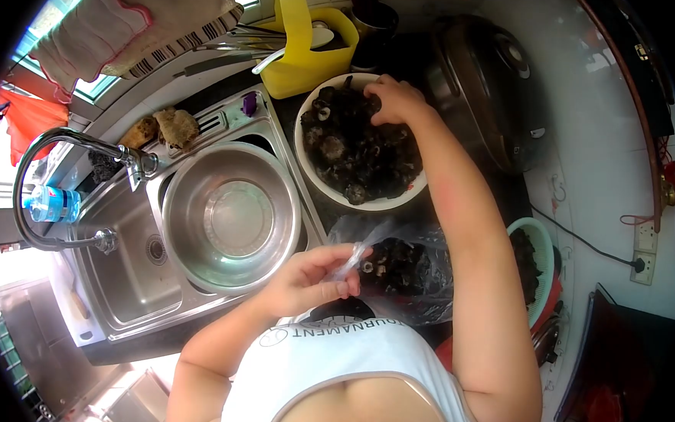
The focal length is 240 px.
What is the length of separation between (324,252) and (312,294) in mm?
46

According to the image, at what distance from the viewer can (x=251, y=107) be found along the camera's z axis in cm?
44.8

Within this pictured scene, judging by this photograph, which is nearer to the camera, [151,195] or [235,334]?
[235,334]

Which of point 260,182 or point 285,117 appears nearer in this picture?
point 285,117

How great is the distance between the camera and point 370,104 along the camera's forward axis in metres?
0.41

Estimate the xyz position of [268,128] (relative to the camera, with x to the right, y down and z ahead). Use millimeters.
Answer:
(-151, -182, 477)

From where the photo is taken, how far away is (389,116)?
34.0 cm

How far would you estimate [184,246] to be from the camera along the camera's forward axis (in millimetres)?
459

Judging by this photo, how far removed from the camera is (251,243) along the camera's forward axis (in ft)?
1.79

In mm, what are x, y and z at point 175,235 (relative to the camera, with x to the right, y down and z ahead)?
(-372, 52, 445)

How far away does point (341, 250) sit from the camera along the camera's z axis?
0.788ft

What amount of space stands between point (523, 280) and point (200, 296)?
74.6cm

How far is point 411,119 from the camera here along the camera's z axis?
1.000 feet

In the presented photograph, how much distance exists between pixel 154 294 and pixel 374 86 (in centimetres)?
86.5

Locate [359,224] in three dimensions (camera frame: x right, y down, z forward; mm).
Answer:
(41, 25, 432)

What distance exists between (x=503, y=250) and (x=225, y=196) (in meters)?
0.58

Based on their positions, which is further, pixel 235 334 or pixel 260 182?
pixel 260 182

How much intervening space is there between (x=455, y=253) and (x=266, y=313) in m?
0.23

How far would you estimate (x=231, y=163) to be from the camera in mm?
497

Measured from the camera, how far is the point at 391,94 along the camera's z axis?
1.048 ft

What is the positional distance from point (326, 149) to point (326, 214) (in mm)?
136
